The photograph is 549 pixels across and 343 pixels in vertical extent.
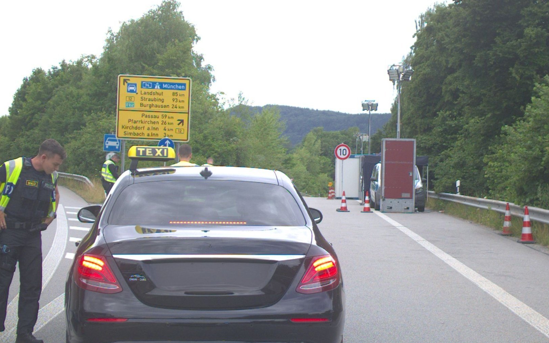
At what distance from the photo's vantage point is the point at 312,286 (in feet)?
23.1

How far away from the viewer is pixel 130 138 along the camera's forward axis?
57284 mm

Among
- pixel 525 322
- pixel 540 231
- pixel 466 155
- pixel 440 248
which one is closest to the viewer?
pixel 525 322

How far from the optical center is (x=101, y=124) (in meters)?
72.5

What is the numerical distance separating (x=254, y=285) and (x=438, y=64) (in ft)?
182

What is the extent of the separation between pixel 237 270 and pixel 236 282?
2.8 inches

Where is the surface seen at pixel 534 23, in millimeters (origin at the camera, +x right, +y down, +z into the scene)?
(9219, -5203, 41247)

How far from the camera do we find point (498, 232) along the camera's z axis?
28539mm

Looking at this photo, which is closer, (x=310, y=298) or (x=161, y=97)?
(x=310, y=298)

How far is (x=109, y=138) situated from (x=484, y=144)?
2445 cm

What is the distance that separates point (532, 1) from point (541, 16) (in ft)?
3.12

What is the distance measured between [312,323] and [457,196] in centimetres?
3906

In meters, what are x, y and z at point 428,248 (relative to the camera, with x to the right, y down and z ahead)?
(2.89, 1.43, 21.83)

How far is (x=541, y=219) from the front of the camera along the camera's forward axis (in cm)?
2415

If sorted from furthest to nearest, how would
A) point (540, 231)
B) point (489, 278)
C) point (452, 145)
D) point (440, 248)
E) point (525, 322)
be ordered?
point (452, 145)
point (540, 231)
point (440, 248)
point (489, 278)
point (525, 322)

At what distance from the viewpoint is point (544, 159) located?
25.9 m

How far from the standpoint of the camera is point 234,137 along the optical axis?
64066 mm

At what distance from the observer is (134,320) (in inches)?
269

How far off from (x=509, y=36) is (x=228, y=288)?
38.5m

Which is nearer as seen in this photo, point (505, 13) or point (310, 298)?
point (310, 298)

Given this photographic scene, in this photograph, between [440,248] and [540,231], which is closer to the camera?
[440,248]

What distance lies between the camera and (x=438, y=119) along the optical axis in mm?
61343

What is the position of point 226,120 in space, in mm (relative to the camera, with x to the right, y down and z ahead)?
(-2592, -2748, 62796)
